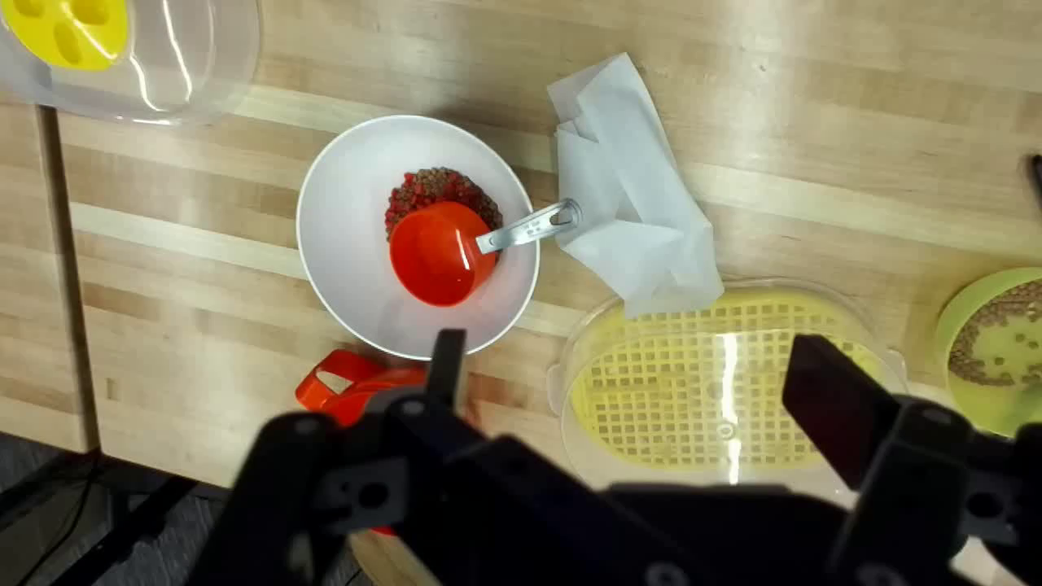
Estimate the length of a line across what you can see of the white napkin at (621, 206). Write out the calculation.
Actual span ≈ 18.4 cm
Endpoints: (561, 80), (671, 311)
Apparent span = sqrt((671 - 561)^2 + (311 - 80)^2) = 256 px
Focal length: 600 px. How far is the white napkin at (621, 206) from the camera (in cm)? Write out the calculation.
Depth = focal length * actual span / apparent span = 600 * 18.4 / 256 = 43.1 cm
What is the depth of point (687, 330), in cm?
45.6
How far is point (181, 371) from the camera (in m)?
0.58
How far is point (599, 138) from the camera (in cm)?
41.7
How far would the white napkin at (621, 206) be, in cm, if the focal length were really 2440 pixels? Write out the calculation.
Depth = focal length * actual span / apparent span = 2440 * 18.4 / 256 = 175.4 cm
